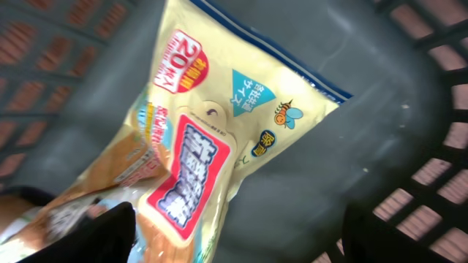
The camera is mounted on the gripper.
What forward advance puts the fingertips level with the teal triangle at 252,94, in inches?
That'd be 3.2 in.
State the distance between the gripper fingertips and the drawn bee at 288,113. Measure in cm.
About 9.0 cm straight-line.
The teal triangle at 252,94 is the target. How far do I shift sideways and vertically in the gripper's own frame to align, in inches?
You'd move 0.5 in to the right and 1.0 in up.
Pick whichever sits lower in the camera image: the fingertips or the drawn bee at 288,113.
The fingertips are lower in the camera image.
